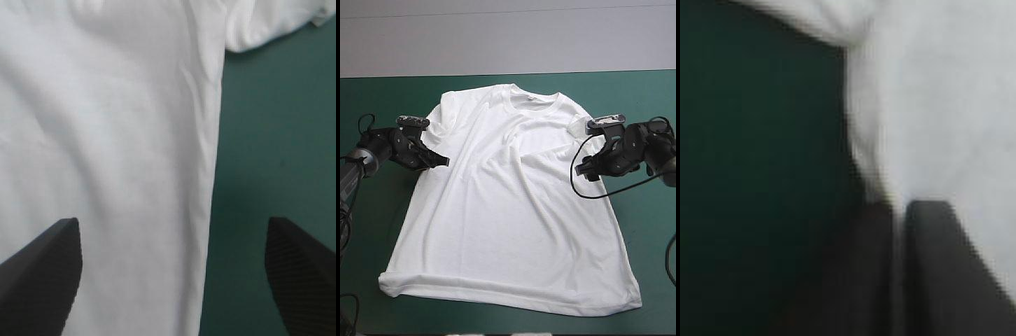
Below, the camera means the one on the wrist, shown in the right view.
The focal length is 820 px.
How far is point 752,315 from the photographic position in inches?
5.04

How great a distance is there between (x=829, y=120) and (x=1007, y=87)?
28 mm

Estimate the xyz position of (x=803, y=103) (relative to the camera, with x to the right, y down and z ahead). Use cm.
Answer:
(-0.7, -1.0, 12.5)

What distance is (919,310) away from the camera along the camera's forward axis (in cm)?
9.8

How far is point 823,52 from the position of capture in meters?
0.124

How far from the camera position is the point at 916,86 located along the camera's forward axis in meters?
0.125

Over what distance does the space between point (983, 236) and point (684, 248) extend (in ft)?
0.147

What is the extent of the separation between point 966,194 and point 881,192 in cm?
1.3

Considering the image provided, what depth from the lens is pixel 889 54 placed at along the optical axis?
0.407 feet

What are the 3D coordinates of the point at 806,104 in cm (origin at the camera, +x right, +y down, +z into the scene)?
(-0.6, -1.0, 12.5)

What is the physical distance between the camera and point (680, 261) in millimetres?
127

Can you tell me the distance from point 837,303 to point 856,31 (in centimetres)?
4.7

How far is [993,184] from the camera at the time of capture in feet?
0.419

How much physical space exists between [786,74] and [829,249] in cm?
3.4

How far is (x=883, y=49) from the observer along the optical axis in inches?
4.88

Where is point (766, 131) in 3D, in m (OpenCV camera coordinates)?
(-0.012, -0.006, 0.125)

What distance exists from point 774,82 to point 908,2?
24mm

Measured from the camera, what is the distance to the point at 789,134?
0.410ft
